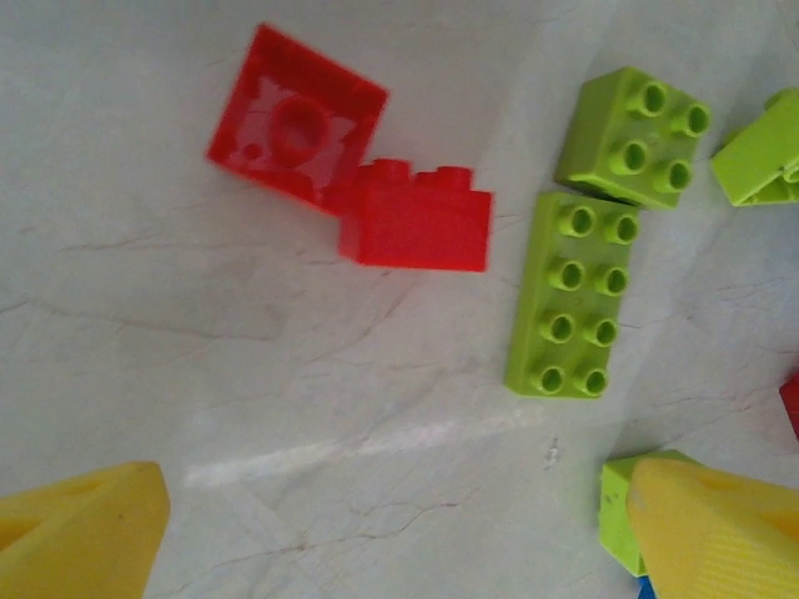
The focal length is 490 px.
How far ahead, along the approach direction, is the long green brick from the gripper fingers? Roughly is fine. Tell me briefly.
Close to 67 millimeters.
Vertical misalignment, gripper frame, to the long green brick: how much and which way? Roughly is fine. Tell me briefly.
A correction of 8 millimeters up.
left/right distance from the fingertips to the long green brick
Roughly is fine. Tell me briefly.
It comes to 53 millimeters to the right.
